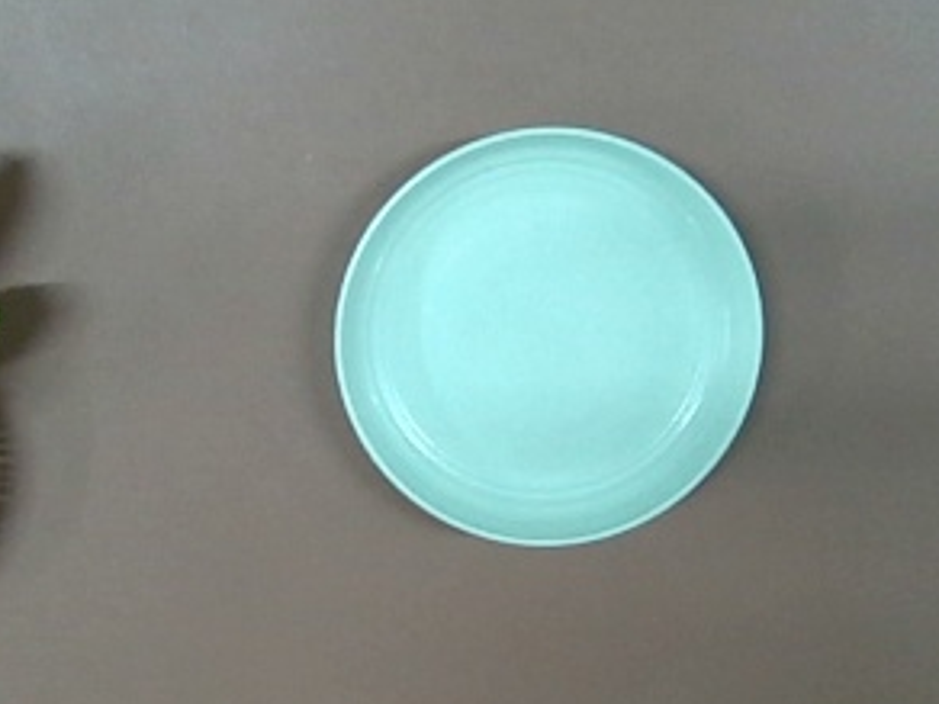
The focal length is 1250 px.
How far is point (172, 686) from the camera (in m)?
0.66
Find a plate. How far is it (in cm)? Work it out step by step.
Location: (548, 303)
Endpoints: (336, 335), (763, 335)
Span in pixels = 763 - 336 = 427 px
True span ≈ 20.0 cm
Distance = focal length × true span / span in pixels = 1250 × 20.0 / 427 = 58.5 cm
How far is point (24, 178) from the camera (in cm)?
59.3
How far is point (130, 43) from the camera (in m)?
0.58
